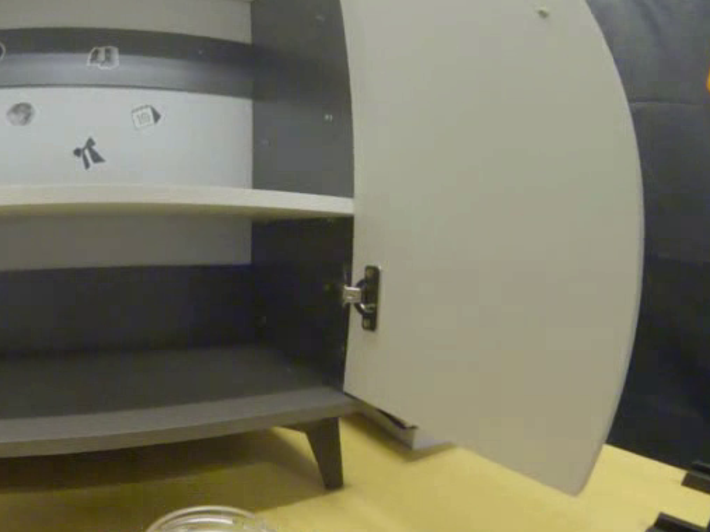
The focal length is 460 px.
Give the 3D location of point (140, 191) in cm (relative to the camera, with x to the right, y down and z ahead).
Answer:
(-16.6, -7.3, 32.4)

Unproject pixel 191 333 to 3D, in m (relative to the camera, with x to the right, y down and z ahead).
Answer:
(-0.247, 0.116, 0.638)

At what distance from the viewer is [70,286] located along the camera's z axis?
519 millimetres

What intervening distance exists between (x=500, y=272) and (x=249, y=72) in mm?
583

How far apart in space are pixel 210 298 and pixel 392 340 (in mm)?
343

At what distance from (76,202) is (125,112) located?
1.190 ft

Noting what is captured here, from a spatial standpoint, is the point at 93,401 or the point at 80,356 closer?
the point at 93,401

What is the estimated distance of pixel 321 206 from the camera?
439mm

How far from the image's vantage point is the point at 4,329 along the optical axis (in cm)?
45.8

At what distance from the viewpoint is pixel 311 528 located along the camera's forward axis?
422 millimetres

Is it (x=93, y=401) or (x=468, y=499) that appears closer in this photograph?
(x=93, y=401)

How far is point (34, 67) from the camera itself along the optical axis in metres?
0.47

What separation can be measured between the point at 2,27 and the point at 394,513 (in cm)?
95.1

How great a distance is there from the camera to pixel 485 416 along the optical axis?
335 mm

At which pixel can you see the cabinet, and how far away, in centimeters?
(77, 203), 29.9 centimeters

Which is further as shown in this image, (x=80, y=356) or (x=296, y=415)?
(x=80, y=356)

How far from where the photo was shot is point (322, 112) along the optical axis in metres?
0.53

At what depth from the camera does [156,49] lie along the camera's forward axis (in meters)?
0.59
